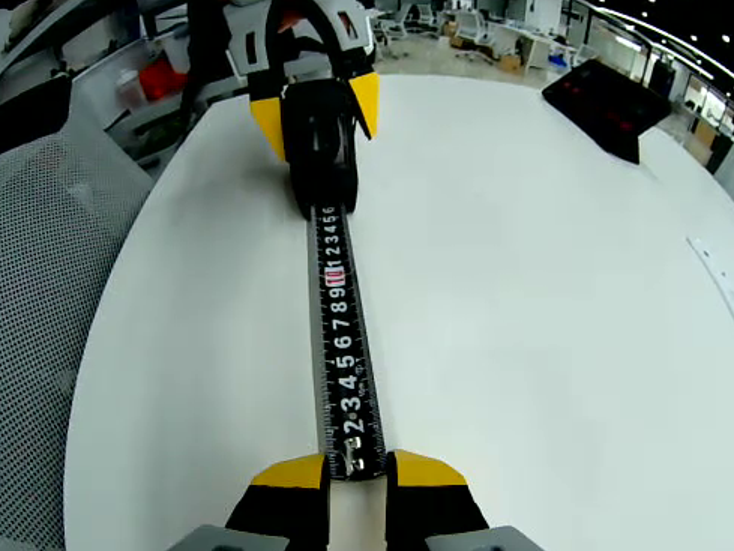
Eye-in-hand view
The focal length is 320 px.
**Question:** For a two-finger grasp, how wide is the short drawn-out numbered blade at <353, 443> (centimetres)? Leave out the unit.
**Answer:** 2.3

